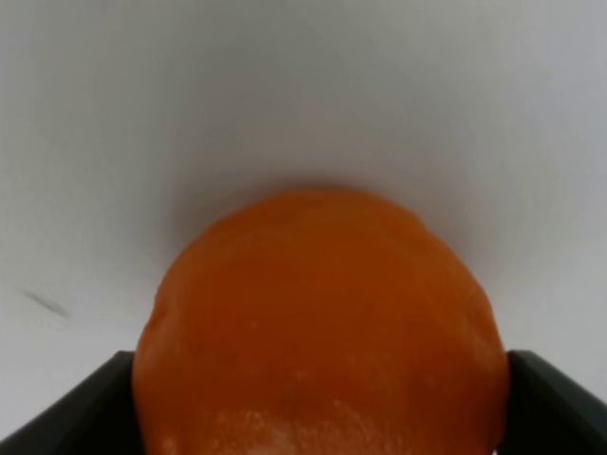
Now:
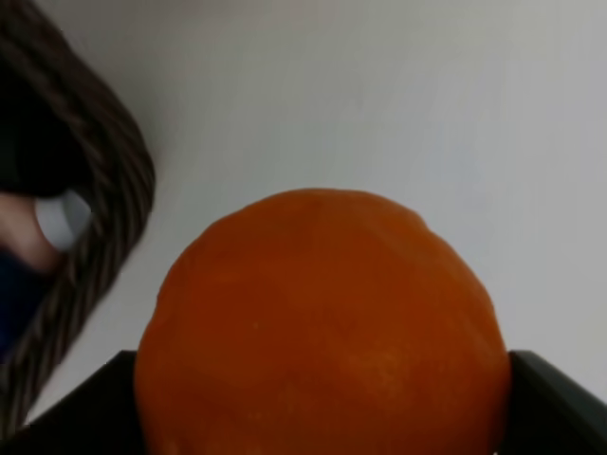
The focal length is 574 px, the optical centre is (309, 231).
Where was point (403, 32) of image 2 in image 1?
out of view
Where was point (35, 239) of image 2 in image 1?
out of view
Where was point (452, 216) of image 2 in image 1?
out of view
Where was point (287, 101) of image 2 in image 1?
out of view
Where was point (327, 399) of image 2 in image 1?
moved
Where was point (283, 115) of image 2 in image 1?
out of view
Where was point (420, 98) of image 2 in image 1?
out of view
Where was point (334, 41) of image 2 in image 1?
out of view
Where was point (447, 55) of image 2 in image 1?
out of view
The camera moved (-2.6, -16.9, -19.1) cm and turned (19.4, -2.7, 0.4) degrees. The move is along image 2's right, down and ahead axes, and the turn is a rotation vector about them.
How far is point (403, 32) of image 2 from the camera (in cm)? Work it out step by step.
In image 1: out of view, so can't triangulate
Depth ≈ 24.6 cm
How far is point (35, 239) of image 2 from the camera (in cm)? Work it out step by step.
In image 1: out of view, so can't triangulate
Depth ≈ 22.6 cm
